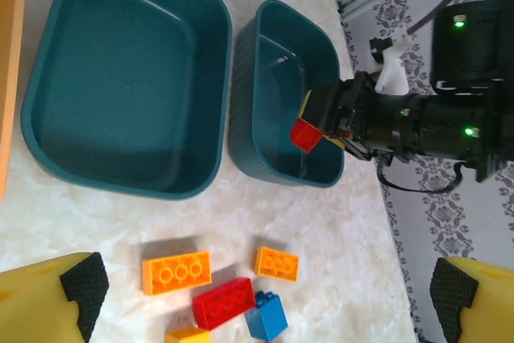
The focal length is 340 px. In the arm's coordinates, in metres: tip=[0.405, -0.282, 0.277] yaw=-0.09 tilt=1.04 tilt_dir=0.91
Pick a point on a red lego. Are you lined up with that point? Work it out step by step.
Red lego: pixel (305, 134)
Going straight down, the gripper lands at: (54, 269)
Offset right in the image ≈ 0.216 m
Offset up in the image ≈ 0.156 m
Image right, in the arm's axes = (cos(yaw), sin(yaw)) = (cos(-0.09), sin(-0.09)) = (0.996, -0.090)
Image up, in the arm's axes = (-sin(yaw), cos(yaw)) = (0.090, 0.996)
Move = offset right · image right + offset up · image up = 0.216 · (0.996, -0.090) + 0.156 · (0.090, 0.996) = (0.229, 0.136) m
New position = tip + move = (0.405, -0.282) + (0.229, 0.136) = (0.634, -0.146) m
Length of the move = √(0.229² + 0.136²) = 0.266 m
Lined up (within 0.02 m)? 0.266 ≥ 0.02, so no
